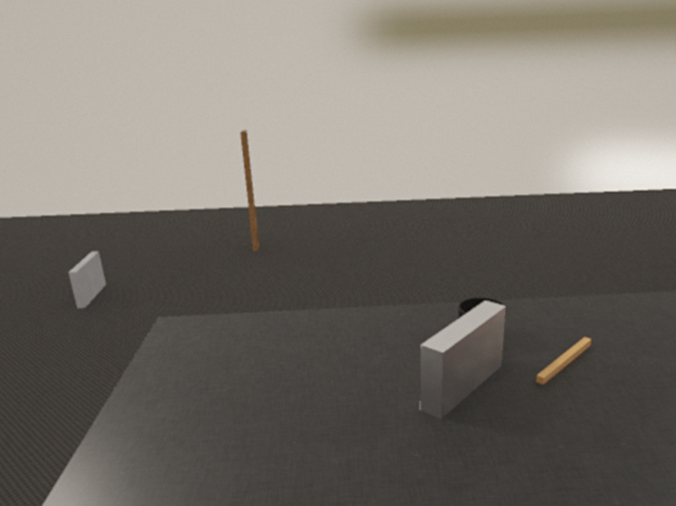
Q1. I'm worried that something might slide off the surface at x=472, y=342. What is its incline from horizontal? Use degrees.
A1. About 90 degrees

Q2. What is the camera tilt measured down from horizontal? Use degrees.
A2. About 20 degrees

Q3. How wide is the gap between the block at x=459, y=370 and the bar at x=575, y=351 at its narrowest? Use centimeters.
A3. About 5.4 centimetres

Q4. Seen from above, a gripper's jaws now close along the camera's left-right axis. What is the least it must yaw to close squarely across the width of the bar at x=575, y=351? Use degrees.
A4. About 48 degrees

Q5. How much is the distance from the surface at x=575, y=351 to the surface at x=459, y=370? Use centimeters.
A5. About 20.7 centimetres

